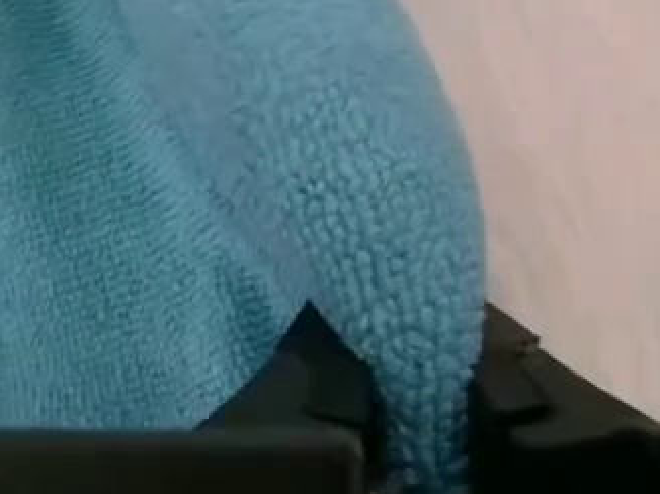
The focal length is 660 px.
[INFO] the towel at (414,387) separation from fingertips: 3.5 cm
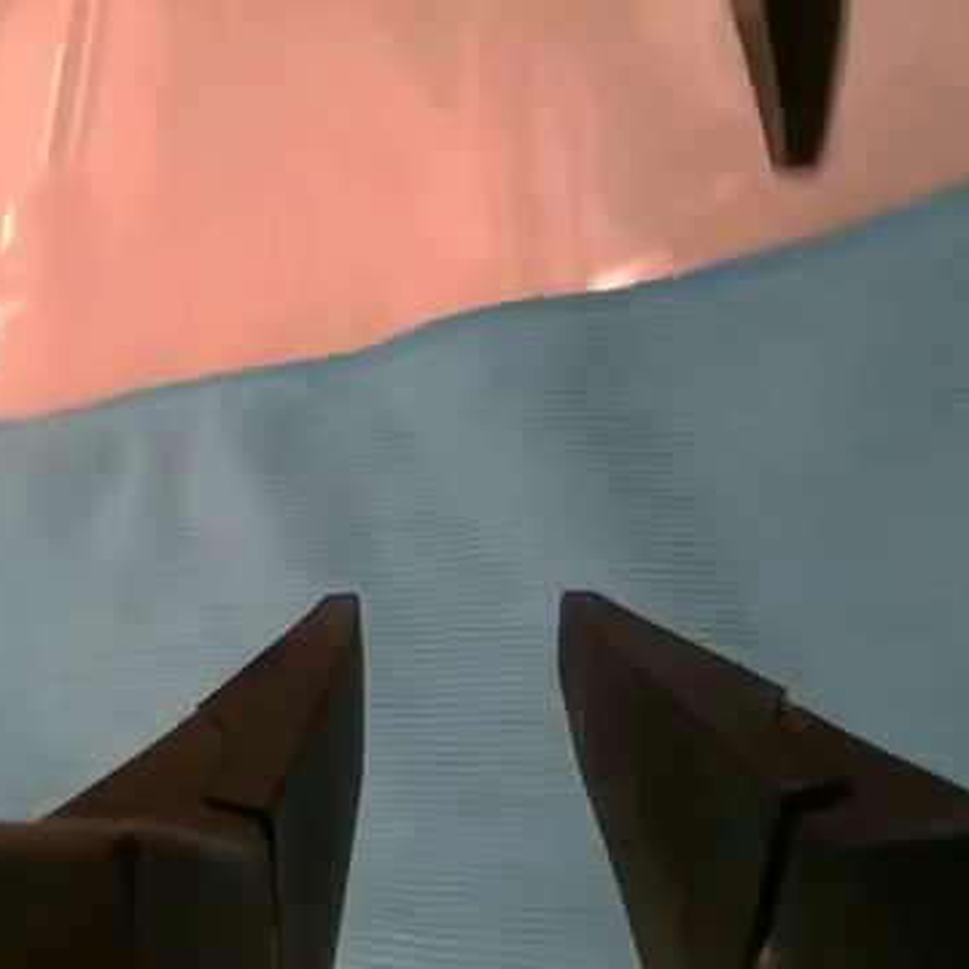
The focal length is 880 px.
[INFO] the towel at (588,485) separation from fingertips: 8.8 cm
